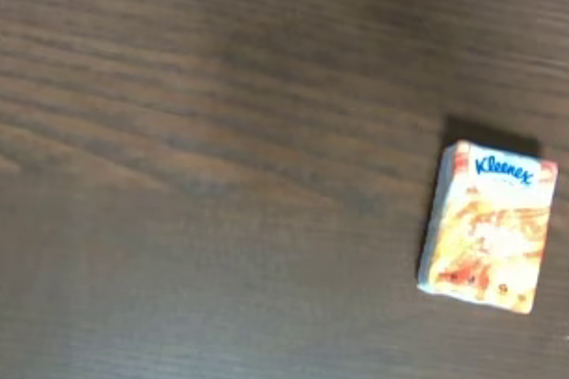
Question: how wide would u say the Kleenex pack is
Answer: The Kleenex pack measures 5.6 centimeters across.

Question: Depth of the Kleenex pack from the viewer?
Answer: The depth of the Kleenex pack is 28.5 centimeters.

